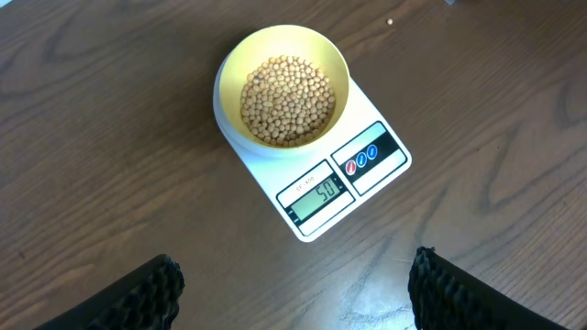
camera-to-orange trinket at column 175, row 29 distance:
No orange trinket in view
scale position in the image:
column 261, row 170
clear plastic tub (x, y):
No clear plastic tub in this image
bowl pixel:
column 338, row 64
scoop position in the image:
Not in view
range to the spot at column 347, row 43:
36 centimeters
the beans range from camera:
30 centimeters
